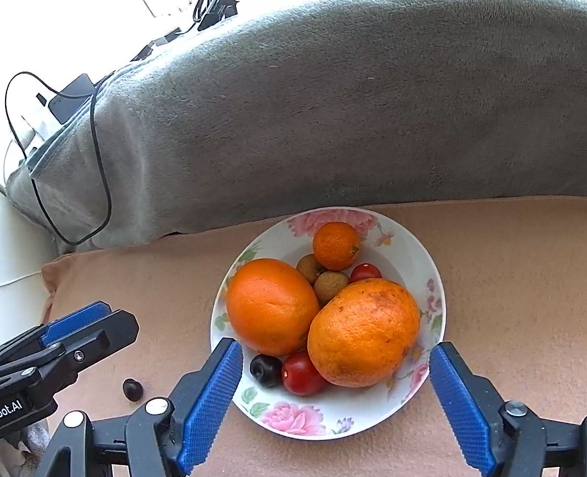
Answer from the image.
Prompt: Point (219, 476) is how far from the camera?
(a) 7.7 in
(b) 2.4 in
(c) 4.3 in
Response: a

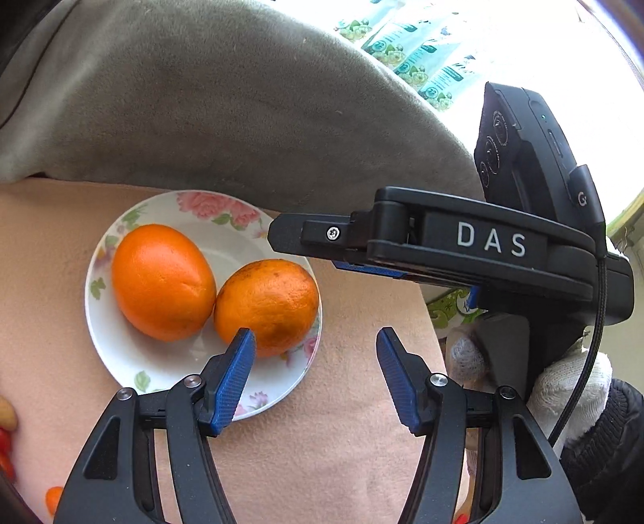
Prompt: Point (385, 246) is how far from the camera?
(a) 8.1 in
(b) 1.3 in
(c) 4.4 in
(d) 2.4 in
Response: d

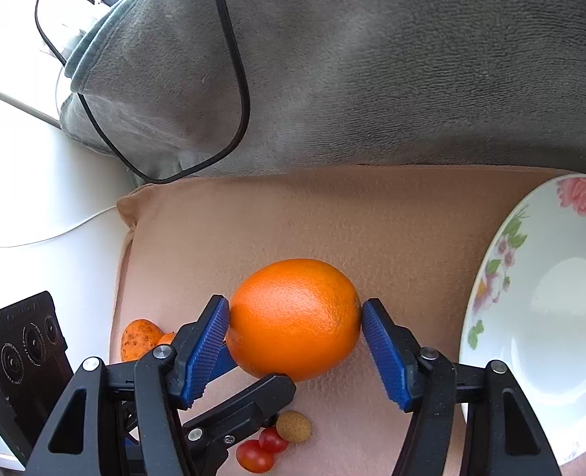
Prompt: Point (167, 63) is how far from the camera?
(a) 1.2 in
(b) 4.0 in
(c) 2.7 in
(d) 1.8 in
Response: b

